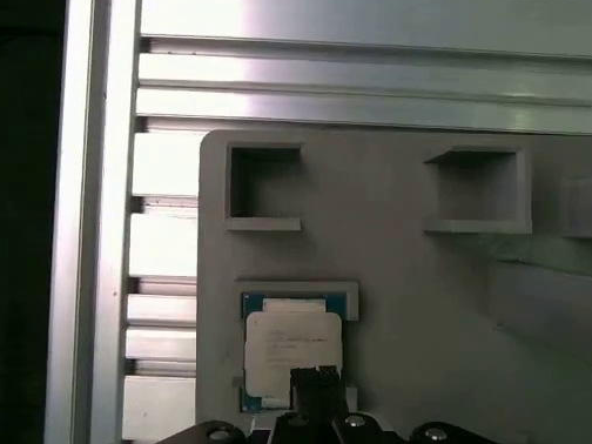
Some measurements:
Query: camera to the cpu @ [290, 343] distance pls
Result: 21.4 centimeters
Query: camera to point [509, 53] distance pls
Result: 24.1 centimeters
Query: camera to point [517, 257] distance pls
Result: 23.5 centimeters
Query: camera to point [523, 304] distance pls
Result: 20.6 centimeters
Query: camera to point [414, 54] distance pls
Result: 24.3 centimeters
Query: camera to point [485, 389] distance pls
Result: 23.6 centimeters
